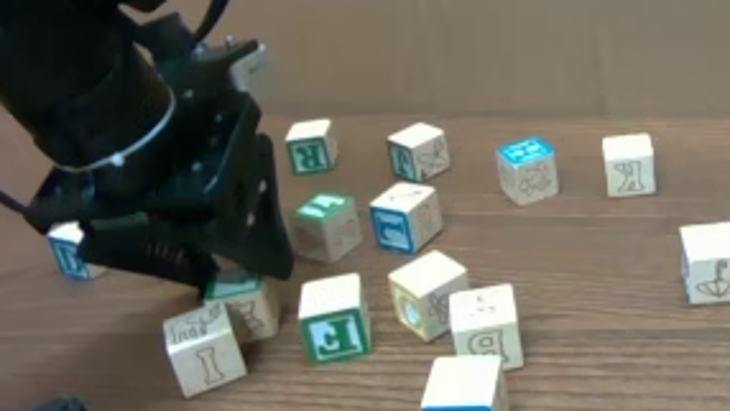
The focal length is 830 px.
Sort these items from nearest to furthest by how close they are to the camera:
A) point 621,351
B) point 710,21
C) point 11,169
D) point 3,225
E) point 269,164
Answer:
point 621,351 → point 269,164 → point 710,21 → point 3,225 → point 11,169

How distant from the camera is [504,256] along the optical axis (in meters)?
0.476

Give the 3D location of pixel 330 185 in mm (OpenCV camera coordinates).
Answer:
(-21, -15, 611)

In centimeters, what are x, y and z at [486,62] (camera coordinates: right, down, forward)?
(9.7, -11.4, 65.1)

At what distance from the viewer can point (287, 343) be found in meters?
0.454

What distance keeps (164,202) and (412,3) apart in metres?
0.330

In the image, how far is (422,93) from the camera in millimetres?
697

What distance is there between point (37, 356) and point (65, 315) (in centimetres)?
3.8

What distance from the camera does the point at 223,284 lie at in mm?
458

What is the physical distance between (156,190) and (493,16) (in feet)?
1.076

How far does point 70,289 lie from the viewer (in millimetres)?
555

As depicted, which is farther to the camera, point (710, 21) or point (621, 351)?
point (710, 21)

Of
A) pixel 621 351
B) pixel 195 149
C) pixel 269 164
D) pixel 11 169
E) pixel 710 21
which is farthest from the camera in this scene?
pixel 11 169

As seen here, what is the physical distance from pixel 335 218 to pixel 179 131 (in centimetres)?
13.5

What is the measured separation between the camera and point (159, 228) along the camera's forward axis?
1.341ft

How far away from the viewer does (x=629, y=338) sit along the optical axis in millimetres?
387

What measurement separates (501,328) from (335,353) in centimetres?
9.2

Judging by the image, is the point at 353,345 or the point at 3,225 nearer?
the point at 353,345

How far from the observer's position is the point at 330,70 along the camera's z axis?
2.407ft

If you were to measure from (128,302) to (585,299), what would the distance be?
0.883ft

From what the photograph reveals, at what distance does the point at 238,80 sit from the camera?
0.449 metres

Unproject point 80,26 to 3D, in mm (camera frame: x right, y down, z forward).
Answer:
(-110, -72, 354)
